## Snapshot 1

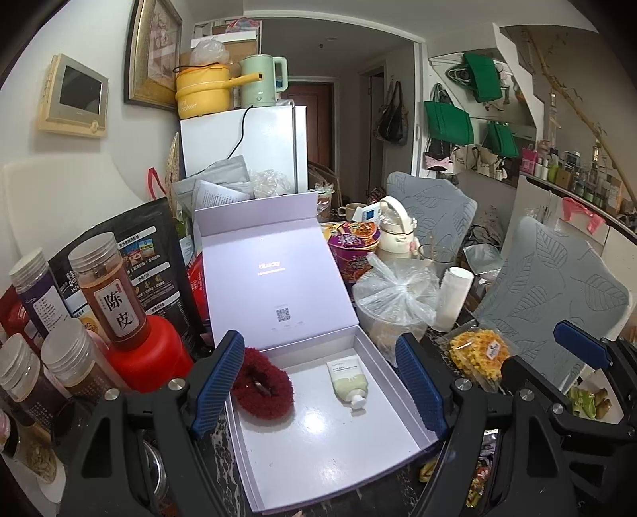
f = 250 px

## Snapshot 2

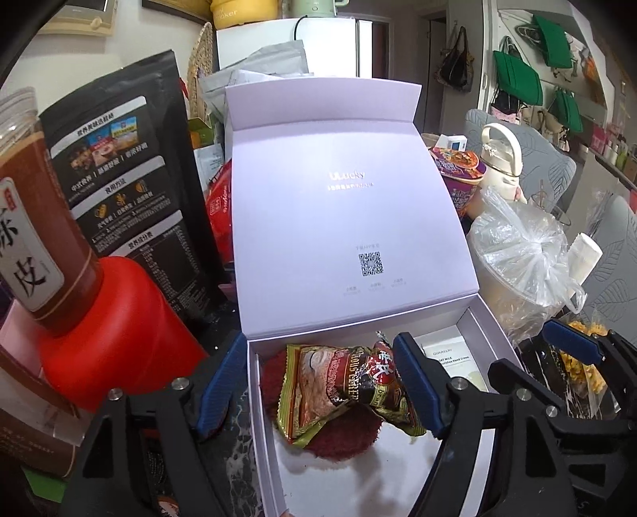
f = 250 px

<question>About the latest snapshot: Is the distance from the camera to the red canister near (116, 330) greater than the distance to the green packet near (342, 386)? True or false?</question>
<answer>false</answer>
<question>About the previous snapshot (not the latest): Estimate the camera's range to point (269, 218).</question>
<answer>44.3 cm</answer>
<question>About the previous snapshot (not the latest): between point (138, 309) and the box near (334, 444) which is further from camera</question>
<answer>the box near (334, 444)</answer>
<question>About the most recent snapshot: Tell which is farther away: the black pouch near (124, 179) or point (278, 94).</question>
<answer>point (278, 94)</answer>
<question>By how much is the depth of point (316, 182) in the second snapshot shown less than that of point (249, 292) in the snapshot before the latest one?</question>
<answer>15.6 cm</answer>
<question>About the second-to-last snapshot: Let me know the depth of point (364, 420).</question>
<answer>29.1 cm</answer>
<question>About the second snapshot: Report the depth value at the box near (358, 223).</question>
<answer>21.2 cm</answer>
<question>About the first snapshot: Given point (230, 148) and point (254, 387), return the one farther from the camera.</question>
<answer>point (230, 148)</answer>
